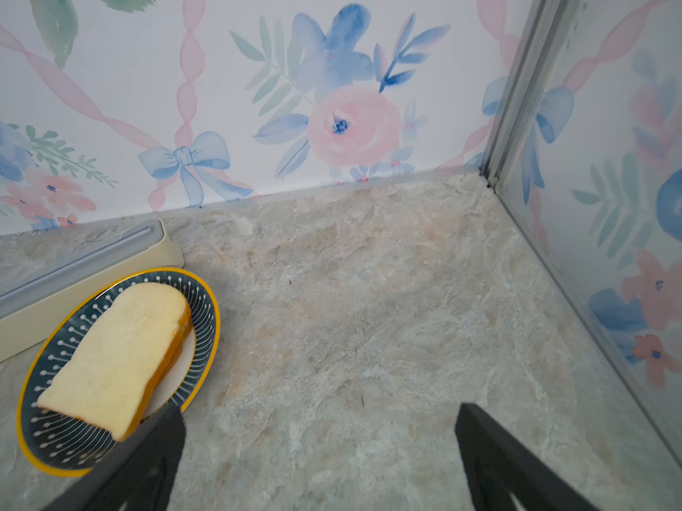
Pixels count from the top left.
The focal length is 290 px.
> Looking at this photo, what's the depth of the surface at [590, 153]?
350 millimeters
> Looking at this photo, what's the depth of the surface at [280, 276]?
390 millimeters
> Looking at this photo, what's the depth of the surface at [542, 397]?
284 millimeters
> Looking at this photo, what's the depth of the surface at [265, 488]?
248 millimeters
> Looking at this photo, what's the depth of the surface at [536, 199]?
441 millimeters
